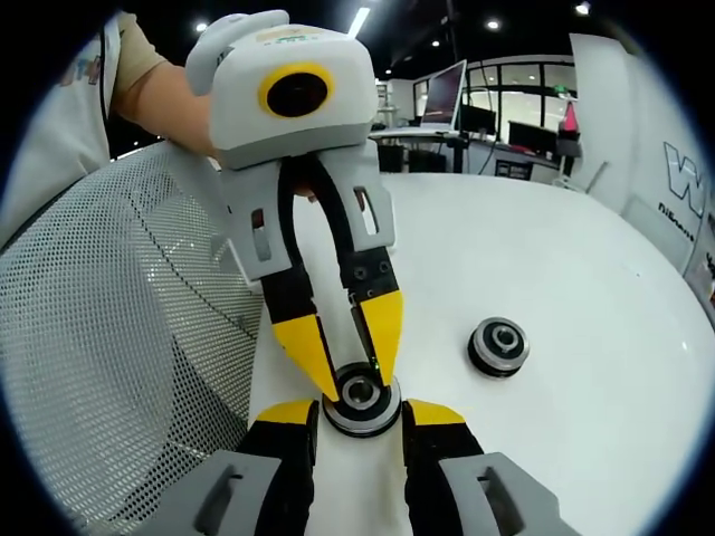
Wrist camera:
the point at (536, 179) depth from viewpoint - 55.4 inches
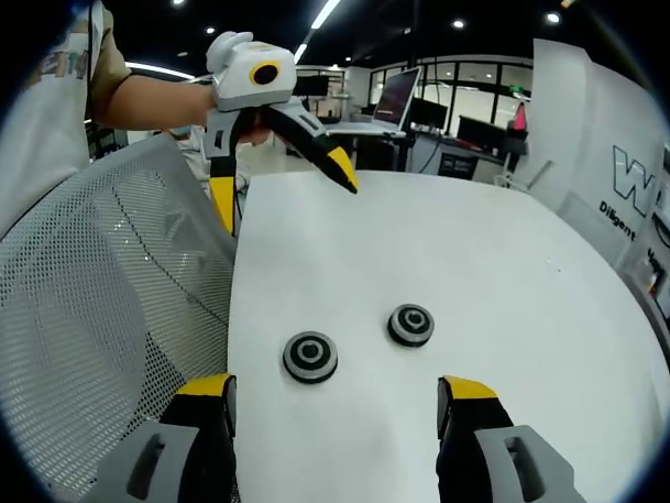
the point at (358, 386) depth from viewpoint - 6.3 inches
